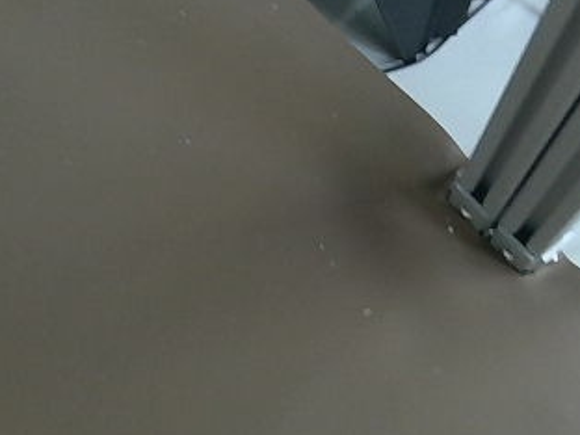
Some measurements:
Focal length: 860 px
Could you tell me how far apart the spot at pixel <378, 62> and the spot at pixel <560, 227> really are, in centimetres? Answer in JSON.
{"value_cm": 27.5}

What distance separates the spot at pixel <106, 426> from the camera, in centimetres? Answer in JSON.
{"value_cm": 44.7}

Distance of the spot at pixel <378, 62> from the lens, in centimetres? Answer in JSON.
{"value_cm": 65.7}

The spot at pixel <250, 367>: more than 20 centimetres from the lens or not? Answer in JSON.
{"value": true}

